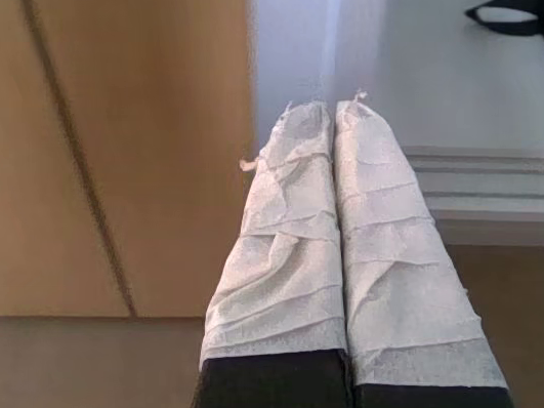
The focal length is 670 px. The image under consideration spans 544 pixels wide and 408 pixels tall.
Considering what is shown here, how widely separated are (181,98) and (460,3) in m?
0.714

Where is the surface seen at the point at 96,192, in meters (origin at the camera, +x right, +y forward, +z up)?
(-0.158, 0.600, 0.011)

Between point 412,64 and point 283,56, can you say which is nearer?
point 283,56

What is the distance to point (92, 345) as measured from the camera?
2.620 ft

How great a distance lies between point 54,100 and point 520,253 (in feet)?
2.082

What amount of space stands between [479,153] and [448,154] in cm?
4.3

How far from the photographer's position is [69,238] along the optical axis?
0.663 meters

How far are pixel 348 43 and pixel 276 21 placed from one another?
0.079m

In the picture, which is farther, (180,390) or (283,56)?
(180,390)

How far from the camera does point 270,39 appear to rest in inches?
23.56

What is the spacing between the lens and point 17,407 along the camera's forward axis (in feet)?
2.478

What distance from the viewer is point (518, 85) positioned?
0.955 meters

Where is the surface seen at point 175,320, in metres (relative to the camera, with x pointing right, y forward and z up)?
(-0.117, 0.819, -0.140)

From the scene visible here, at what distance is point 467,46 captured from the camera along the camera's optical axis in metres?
1.005

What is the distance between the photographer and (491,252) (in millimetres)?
880

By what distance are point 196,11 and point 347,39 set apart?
213 mm

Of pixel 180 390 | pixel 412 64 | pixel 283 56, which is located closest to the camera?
pixel 283 56

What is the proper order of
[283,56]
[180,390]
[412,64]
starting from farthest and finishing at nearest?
[412,64] → [180,390] → [283,56]

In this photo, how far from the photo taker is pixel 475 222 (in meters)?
0.858

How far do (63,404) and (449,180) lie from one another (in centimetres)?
53.7

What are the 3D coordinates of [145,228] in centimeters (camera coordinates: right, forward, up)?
(-12.2, 65.1, -2.3)

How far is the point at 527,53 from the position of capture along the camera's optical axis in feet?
3.261

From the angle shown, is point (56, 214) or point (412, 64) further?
point (412, 64)
